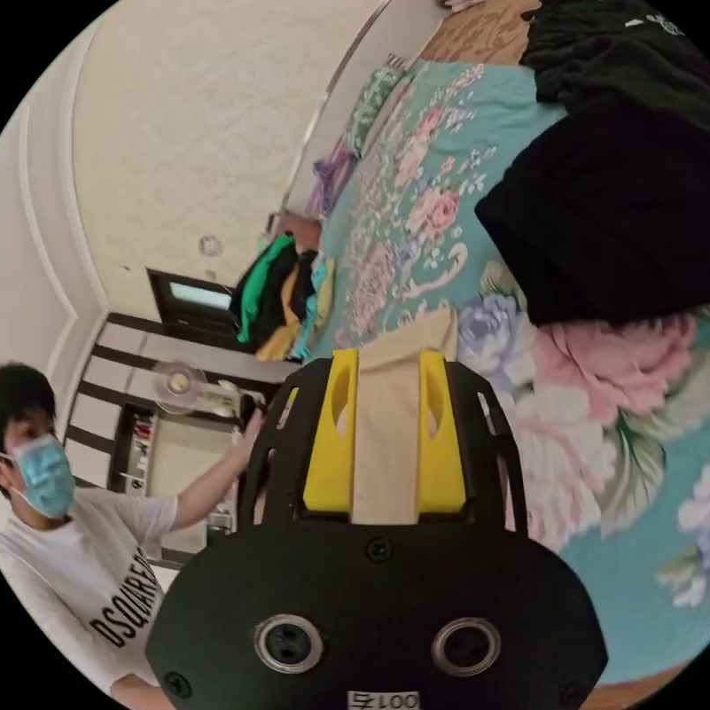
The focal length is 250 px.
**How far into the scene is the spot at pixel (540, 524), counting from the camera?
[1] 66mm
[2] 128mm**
2

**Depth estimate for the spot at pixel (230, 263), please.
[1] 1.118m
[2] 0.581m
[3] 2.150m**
3

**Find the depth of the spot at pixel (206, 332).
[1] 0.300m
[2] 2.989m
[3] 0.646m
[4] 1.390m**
2

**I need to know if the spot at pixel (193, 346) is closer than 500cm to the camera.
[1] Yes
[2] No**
1

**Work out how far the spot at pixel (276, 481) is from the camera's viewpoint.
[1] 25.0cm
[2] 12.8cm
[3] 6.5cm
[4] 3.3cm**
3

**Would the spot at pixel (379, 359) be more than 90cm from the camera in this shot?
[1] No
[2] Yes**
1

